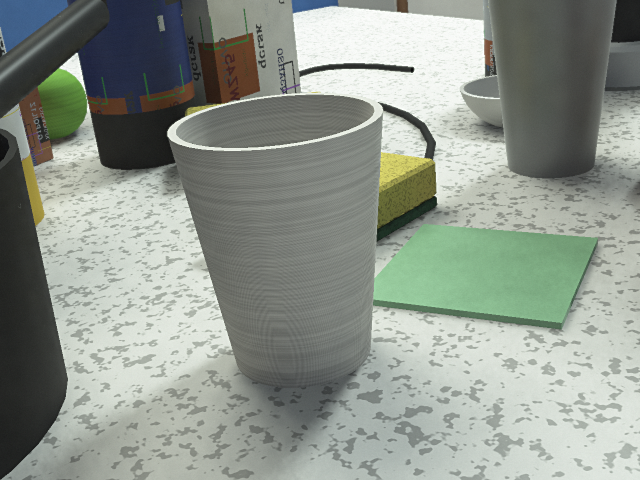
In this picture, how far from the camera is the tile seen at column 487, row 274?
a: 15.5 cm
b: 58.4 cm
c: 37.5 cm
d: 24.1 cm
c

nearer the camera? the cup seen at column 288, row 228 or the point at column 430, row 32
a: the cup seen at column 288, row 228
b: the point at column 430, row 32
a

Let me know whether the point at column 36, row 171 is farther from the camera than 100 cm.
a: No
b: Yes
a

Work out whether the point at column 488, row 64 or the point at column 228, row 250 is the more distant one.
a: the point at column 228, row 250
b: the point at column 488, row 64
b

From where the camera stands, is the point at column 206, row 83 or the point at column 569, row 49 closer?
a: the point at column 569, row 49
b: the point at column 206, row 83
a

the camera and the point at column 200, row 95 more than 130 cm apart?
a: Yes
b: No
b

